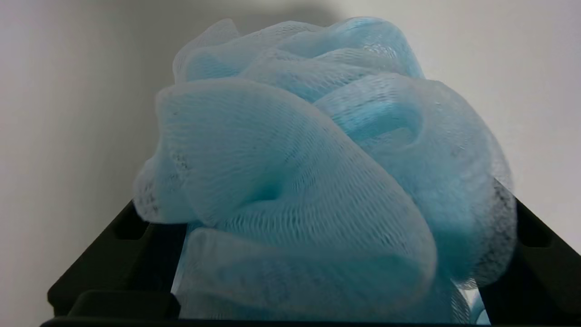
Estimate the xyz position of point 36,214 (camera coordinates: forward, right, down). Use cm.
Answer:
(16.6, -14.5, 2.6)

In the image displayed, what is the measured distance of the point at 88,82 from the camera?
157 mm

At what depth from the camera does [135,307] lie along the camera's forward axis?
0.061 meters

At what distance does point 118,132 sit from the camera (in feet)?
0.535

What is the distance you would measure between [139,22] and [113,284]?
0.471 ft

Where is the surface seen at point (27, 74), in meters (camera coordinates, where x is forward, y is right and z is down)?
(0.153, -0.139, -0.048)

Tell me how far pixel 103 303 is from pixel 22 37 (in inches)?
6.44

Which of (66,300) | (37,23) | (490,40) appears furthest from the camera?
(490,40)

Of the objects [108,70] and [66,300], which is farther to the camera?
[108,70]

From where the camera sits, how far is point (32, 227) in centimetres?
16.7

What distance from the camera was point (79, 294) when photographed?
0.211 ft

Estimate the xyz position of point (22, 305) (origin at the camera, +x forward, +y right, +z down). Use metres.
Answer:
(0.173, -0.159, 0.081)

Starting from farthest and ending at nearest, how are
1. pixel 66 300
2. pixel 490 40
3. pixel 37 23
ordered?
pixel 490 40, pixel 37 23, pixel 66 300

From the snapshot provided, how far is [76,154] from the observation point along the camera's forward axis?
0.163 meters

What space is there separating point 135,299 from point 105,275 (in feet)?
0.042

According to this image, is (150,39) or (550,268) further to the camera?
(150,39)

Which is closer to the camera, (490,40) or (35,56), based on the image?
(35,56)

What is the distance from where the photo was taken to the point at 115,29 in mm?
154

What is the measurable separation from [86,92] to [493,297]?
200 millimetres

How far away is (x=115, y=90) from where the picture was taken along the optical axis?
0.159 metres

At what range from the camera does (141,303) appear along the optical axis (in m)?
0.061

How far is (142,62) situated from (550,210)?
0.276 metres

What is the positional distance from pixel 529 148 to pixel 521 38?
2.72 inches
